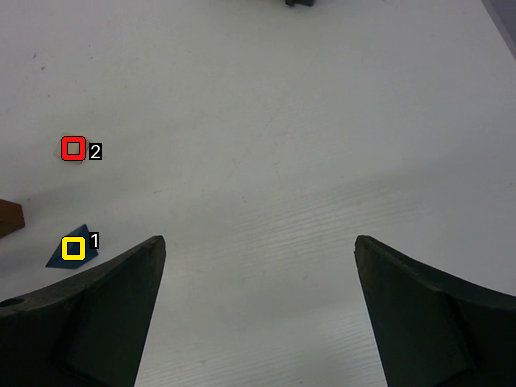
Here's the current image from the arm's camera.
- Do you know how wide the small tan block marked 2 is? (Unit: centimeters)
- 3.5 centimetres
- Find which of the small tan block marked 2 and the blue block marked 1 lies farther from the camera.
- the small tan block
